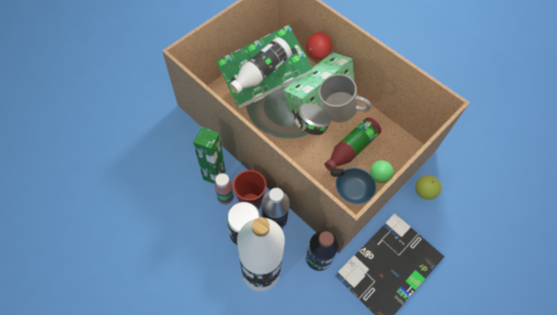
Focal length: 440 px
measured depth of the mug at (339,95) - 1.07m.
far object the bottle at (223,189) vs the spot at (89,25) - The spot at (89,25).
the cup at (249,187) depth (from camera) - 1.08m.
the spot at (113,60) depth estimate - 1.30m.
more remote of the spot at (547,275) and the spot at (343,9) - The spot at (343,9).
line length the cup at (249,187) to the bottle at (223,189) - 0.08m.
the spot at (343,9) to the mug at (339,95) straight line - 0.49m.
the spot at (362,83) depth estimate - 1.22m.
